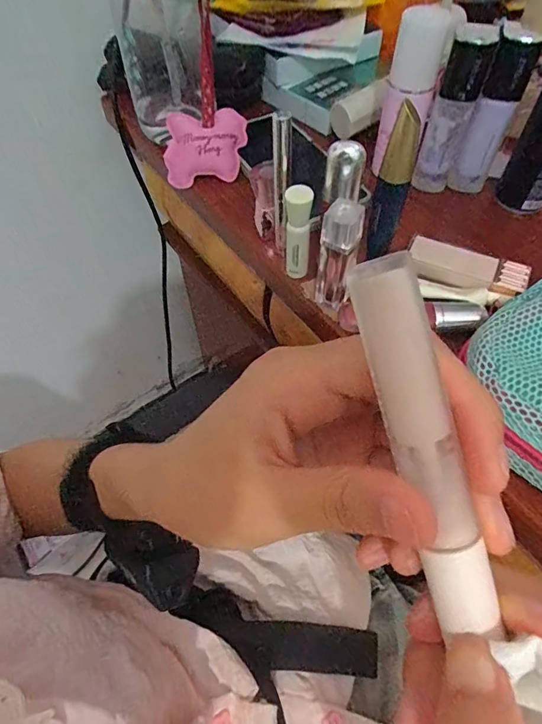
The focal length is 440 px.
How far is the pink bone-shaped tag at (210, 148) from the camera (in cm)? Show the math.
Edges: (167, 146), (245, 145)
Real size ≈ 7.3 cm
Size in pixels = √((245 - 167)² + (146 - 145)²) = 78 px
Depth = focal length · real size / size in pixels = 440 · 7.3 / 78 = 41.2 cm
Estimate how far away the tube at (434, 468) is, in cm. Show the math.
Edges: (378, 257), (479, 636)
Real size ≈ 9.3 cm
Size in pixels = √((479 - 378)² + (636 - 257)²) = 392 px
Depth = focal length · real size / size in pixels = 440 · 9.3 / 392 = 10.4 cm
